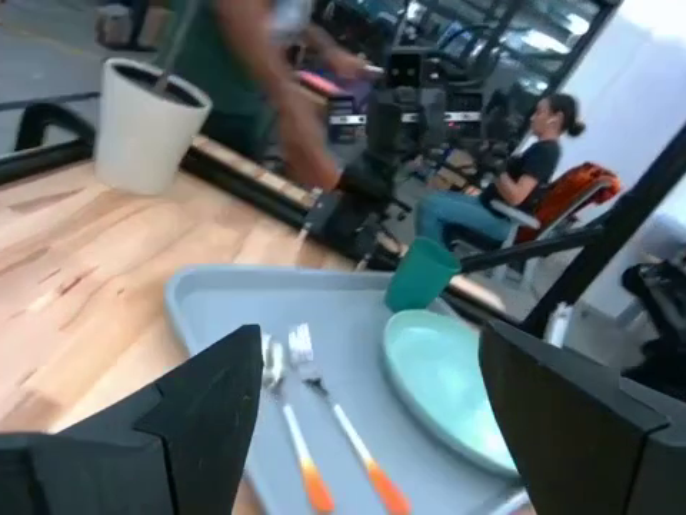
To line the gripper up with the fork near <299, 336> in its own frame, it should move 4 centimetres left and 20 centimetres down.
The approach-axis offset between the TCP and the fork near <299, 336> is 37 centimetres.
